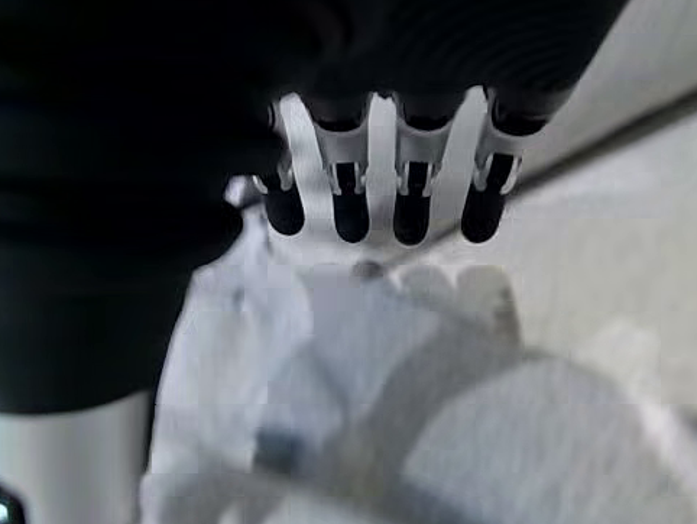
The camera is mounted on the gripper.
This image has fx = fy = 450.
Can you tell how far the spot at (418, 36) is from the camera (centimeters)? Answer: About 7.2 centimeters
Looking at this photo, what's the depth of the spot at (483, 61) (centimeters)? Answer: About 7.9 centimeters
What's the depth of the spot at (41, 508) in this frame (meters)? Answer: About 0.075 meters
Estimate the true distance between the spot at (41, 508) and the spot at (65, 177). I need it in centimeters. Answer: About 5.9 centimeters
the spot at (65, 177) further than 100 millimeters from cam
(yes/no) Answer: No
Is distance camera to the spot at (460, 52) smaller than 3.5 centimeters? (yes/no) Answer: No
